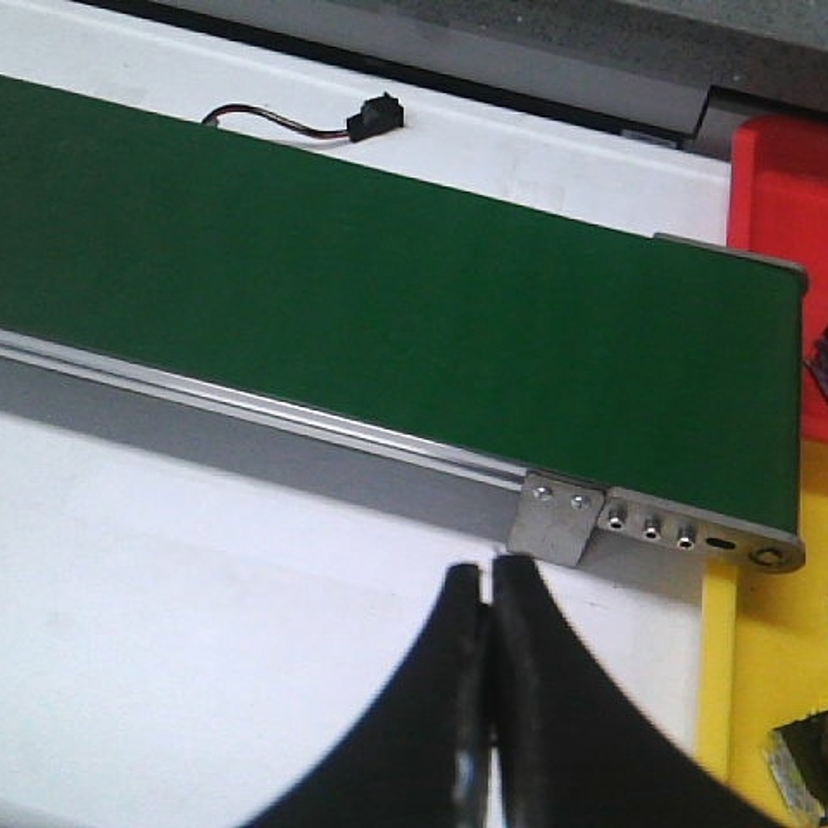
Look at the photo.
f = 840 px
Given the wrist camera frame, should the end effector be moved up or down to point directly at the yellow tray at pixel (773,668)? down
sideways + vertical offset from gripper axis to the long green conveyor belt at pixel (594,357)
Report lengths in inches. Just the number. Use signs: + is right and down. [1.9, 1.8]
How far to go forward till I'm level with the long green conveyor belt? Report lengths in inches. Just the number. 10.3
